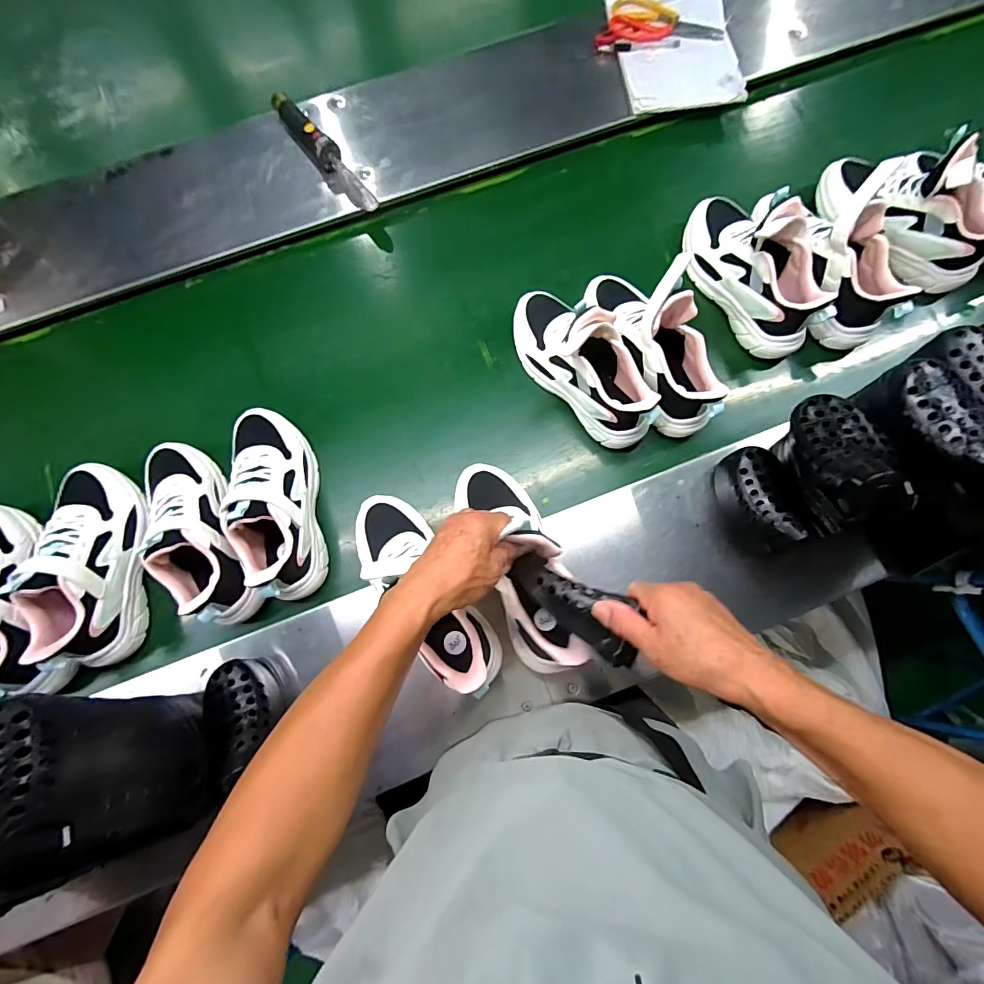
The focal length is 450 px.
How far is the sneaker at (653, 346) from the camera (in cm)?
59.3
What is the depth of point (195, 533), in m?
0.519
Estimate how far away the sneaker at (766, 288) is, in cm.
62.3
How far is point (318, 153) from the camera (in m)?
0.678
